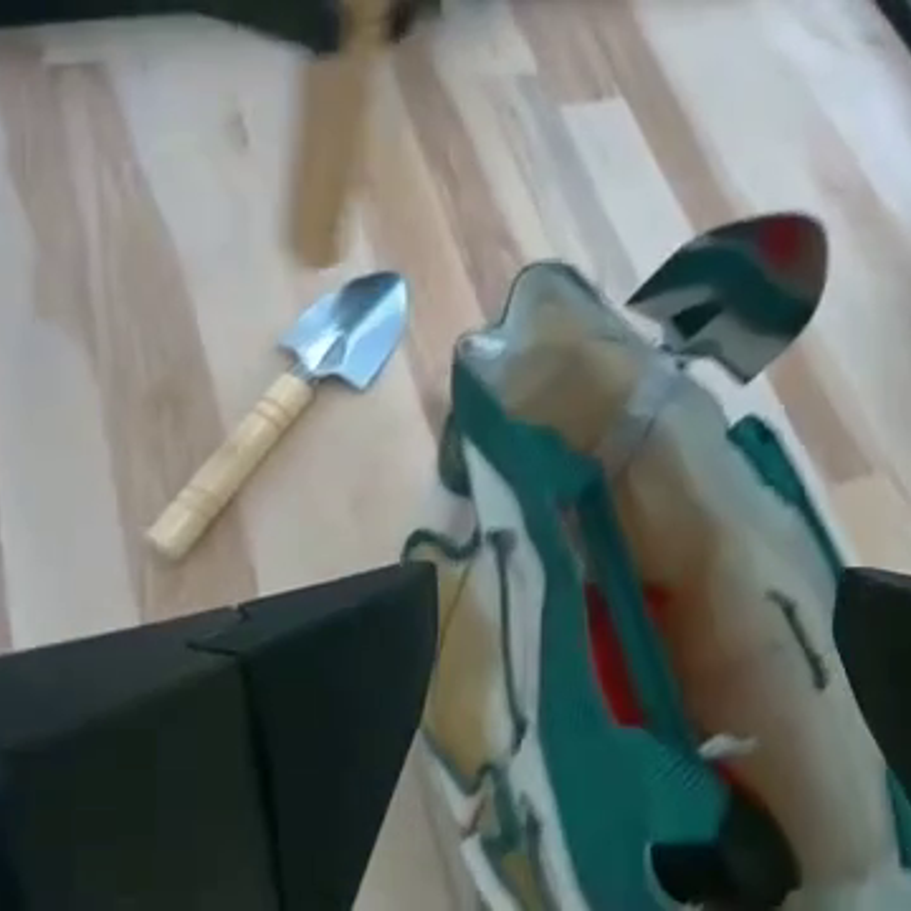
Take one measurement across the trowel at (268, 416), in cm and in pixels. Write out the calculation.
Physical size ≈ 17.0 cm
Endpoints: (146, 539), (404, 281)
Size in the image = √((404 − 146)² + (539 − 281)²) = 365 px
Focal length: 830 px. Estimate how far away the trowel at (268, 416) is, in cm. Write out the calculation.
Distance from the camera = focal length × physical size / size in the image = 830 × 17.0 / 365 = 38.7 cm
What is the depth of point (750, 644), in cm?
26.7
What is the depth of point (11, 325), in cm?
36.5
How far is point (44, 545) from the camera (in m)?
0.327
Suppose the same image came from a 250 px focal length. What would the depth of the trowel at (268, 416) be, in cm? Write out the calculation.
Distance from the camera = focal length × physical size / size in the image = 250 × 17.0 / 365 = 11.6 cm
